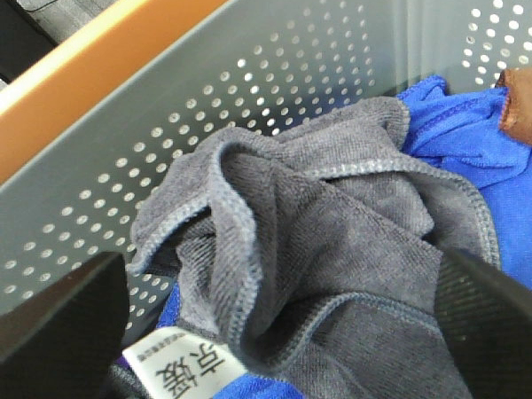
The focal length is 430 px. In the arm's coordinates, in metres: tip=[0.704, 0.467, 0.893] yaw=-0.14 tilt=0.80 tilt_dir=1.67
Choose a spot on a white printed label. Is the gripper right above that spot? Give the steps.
White printed label: pixel (182, 373)
Where the gripper would land: (306, 299)
Offset right in the image ~ -0.033 m
Offset up in the image ~ -0.024 m
Image right, in the arm's axes = (cos(yaw), sin(yaw)) = (cos(-0.14), sin(-0.14)) = (0.990, -0.140)
Image up, in the arm's axes = (-sin(yaw), cos(yaw)) = (0.140, 0.990)
Move = offset right * image right + offset up * image up = -0.033 * (0.990, -0.140) + (-0.024) * (0.140, 0.990) = (-0.036, -0.019) m
Goal = tip + move = (0.704, 0.467) + (-0.036, -0.019) = (0.668, 0.448) m
Length of the move = sqrt((-0.036)**2 + (-0.019)**2) = 0.041 m
Lined up (within 0.02 m)? 0.041 >= 0.02, so no
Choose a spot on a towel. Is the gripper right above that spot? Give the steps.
Towel: pixel (319, 240)
Where the gripper would land: (306, 299)
Offset right in the image ~ 0.005 m
Offset up in the image ~ 0.020 m
Image right, in the arm's axes = (cos(yaw), sin(yaw)) = (cos(-0.14), sin(-0.14)) = (0.990, -0.140)
Image up, in the arm's axes = (-sin(yaw), cos(yaw)) = (0.140, 0.990)
Move = offset right * image right + offset up * image up = 0.005 * (0.990, -0.140) + 0.020 * (0.140, 0.990) = (0.008, 0.019) m
Goal = tip + move = (0.704, 0.467) + (0.008, 0.019) = (0.712, 0.486) m
Length of the move = sqrt(0.008**2 + 0.019**2) = 0.021 m
Lined up (within 0.02 m)? 0.021 >= 0.02, so no
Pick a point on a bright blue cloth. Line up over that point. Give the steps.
Bright blue cloth: pixel (523, 204)
Where the gripper would land: (306, 299)
Offset right in the image ~ 0.096 m
Offset up in the image ~ 0.049 m
Image right, in the arm's axes = (cos(yaw), sin(yaw)) = (cos(-0.14), sin(-0.14)) = (0.990, -0.140)
Image up, in the arm's axes = (-sin(yaw), cos(yaw)) = (0.140, 0.990)
Move = offset right * image right + offset up * image up = 0.096 * (0.990, -0.140) + 0.049 * (0.140, 0.990) = (0.102, 0.035) m
Goal = tip + move = (0.704, 0.467) + (0.102, 0.035) = (0.806, 0.502) m
Length of the move = sqrt(0.102**2 + 0.035**2) = 0.108 m
Already lined up (within 0.02 m)? 0.108 >= 0.02, so no
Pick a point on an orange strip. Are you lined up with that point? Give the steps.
Orange strip: pixel (116, 53)
Where the gripper would land: (306, 299)
Offset right in the image ~ -0.063 m
Offset up in the image ~ 0.085 m
Image right, in the arm's axes = (cos(yaw), sin(yaw)) = (cos(-0.14), sin(-0.14)) = (0.990, -0.140)
Image up, in the arm's axes = (-sin(yaw), cos(yaw)) = (0.140, 0.990)
Move = offset right * image right + offset up * image up = -0.063 * (0.990, -0.140) + 0.085 * (0.140, 0.990) = (-0.050, 0.093) m
Goal = tip + move = (0.704, 0.467) + (-0.050, 0.093) = (0.654, 0.560) m
Length of the move = sqrt((-0.050)**2 + 0.093**2) = 0.106 m
Lined up (within 0.02 m)? 0.106 >= 0.02, so no
